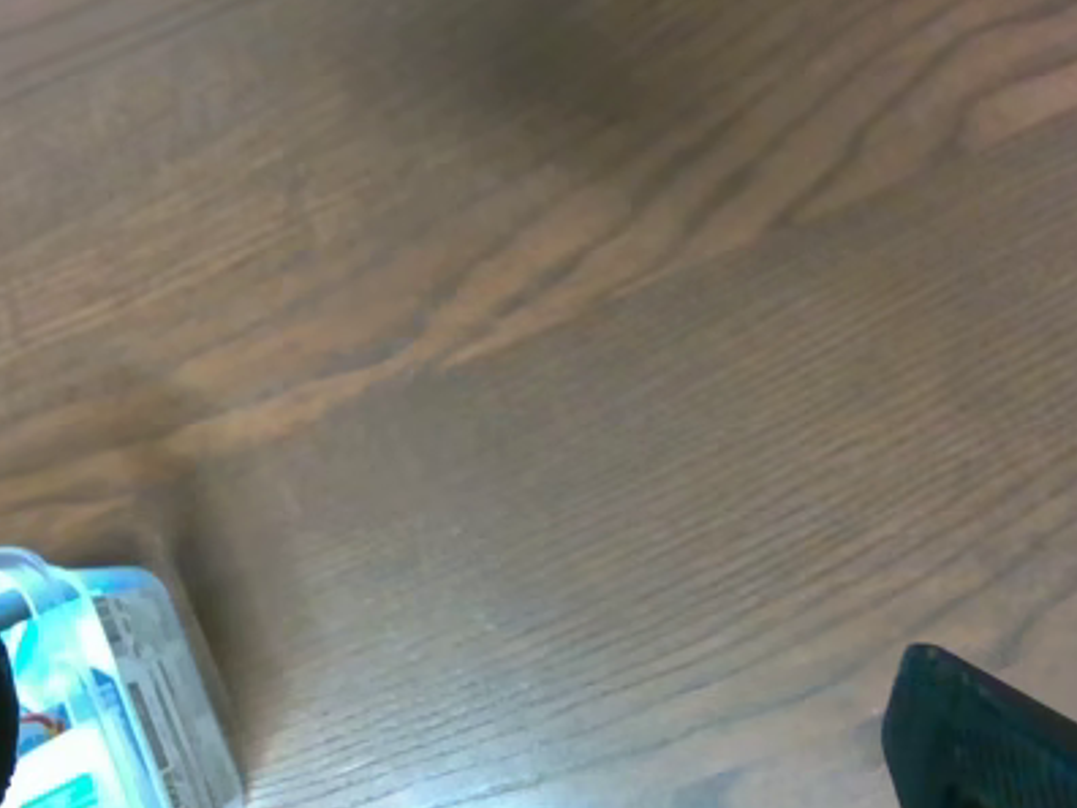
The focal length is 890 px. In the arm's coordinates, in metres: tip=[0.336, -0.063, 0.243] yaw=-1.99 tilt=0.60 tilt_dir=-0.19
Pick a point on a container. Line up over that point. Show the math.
Container: pixel (126, 795)
Where the gripper would land: (555, 580)
Gap right in the picture ≈ -0.141 m
Gap up in the picture ≈ -0.069 m
Picture right, in the arm's axes = (cos(yaw), sin(yaw)) = (cos(-1.99), sin(-1.99)) = (-0.407, -0.913)
Picture up, in the arm's axes = (-sin(yaw), cos(yaw)) = (0.913, -0.407)
Move = gap right × picture right + gap up × picture up = -0.141 × (-0.407, -0.913) + (-0.069) × (0.913, -0.407) = (-0.006, 0.157) m
New position = tip + move = (0.336, -0.063) + (-0.006, 0.157) = (0.330, 0.094) m
Length of the move = √((-0.006)² + 0.157²) = 0.157 m
Lined up before moving (within 0.02 m)? 0.157 ≥ 0.02, so no
